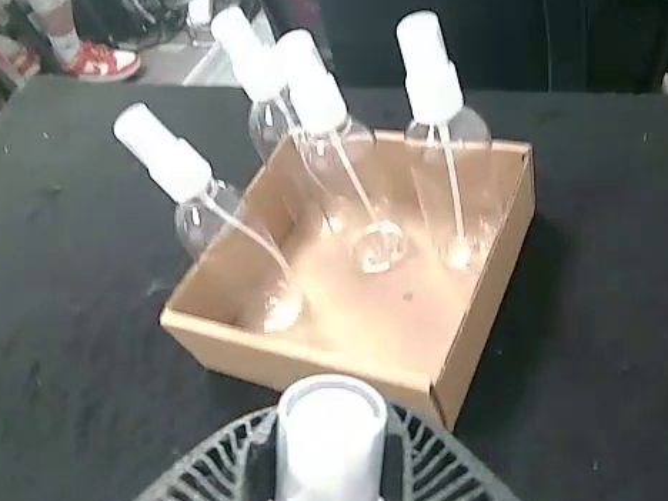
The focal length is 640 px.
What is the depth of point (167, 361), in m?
0.365
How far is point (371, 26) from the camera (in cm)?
65.1
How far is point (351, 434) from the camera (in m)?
0.115
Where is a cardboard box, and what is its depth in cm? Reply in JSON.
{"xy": [406, 329], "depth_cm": 32.7}
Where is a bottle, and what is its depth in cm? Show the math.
Position in the image: (210, 211)
Edges: (180, 239), (239, 194)
Apparent size = √((239 - 180)² + (239 - 194)²) = 74 px
Actual size ≈ 3.5 cm
Depth = focal length × actual size / apparent size = 640 × 3.5 / 74 = 30.3 cm
